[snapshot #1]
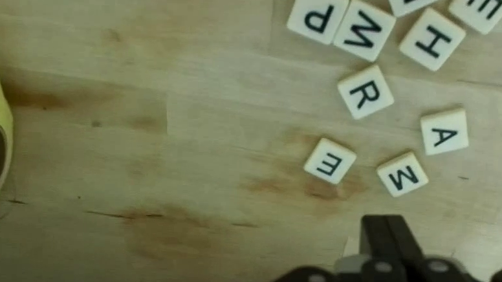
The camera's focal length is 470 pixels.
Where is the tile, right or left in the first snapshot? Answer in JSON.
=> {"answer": "right"}
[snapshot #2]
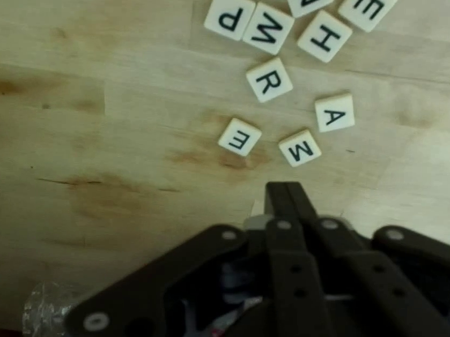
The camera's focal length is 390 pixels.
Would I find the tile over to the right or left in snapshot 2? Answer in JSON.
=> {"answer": "right"}
